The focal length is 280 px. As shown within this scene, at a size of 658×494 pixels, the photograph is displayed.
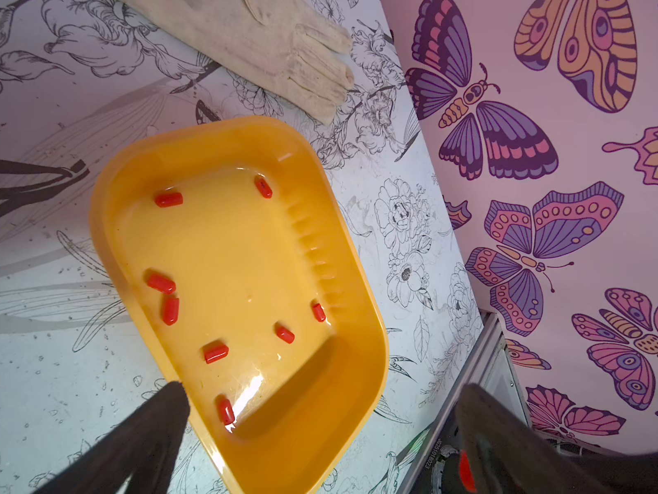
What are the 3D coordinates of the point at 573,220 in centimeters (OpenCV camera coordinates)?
(38.3, -3.9, 43.9)

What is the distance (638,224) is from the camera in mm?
394

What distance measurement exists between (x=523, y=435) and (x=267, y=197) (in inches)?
9.49

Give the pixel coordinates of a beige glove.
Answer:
[283, 51]

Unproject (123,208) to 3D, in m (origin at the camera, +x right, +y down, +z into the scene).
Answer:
(-0.144, -0.025, 0.191)

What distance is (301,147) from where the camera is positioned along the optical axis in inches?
9.00

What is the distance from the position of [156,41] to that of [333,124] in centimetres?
19.4

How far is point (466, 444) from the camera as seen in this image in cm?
9.4

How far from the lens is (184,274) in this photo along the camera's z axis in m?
0.217

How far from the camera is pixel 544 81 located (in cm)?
39.8

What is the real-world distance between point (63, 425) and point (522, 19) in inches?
24.80

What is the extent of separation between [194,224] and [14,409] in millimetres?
143

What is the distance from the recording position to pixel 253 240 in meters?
0.257

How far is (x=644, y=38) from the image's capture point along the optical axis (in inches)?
12.83

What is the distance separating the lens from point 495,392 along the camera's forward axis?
54.0 centimetres

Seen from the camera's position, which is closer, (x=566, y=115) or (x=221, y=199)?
(x=221, y=199)

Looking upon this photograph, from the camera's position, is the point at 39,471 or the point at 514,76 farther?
the point at 514,76

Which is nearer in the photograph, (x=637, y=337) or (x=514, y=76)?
(x=514, y=76)
